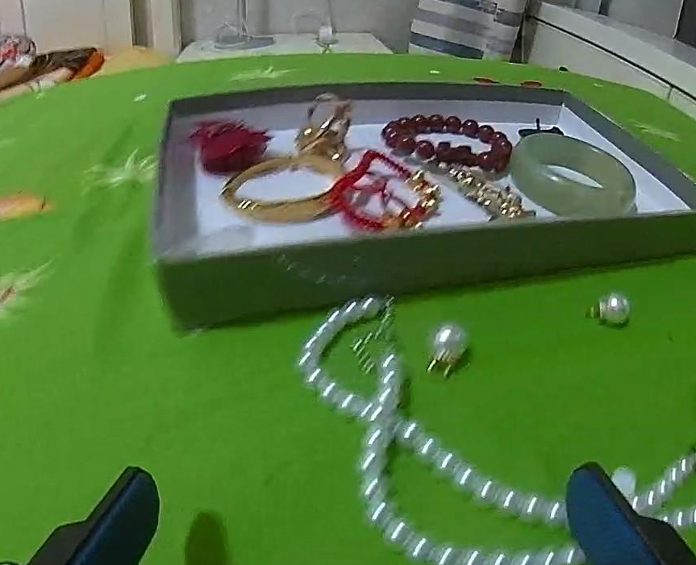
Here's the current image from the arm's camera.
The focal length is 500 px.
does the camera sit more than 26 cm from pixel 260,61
Yes
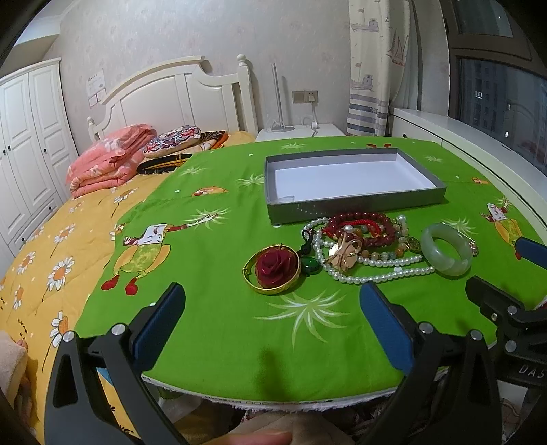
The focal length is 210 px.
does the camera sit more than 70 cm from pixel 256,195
No
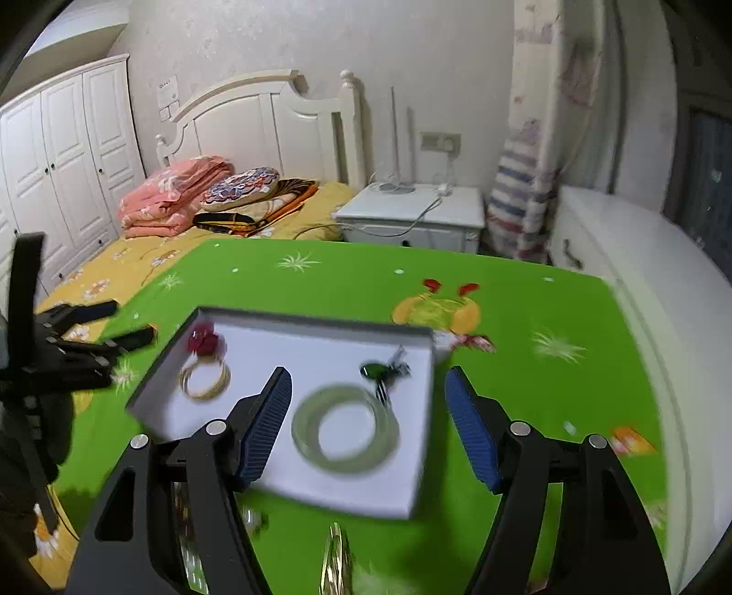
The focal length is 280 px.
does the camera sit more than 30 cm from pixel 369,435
No
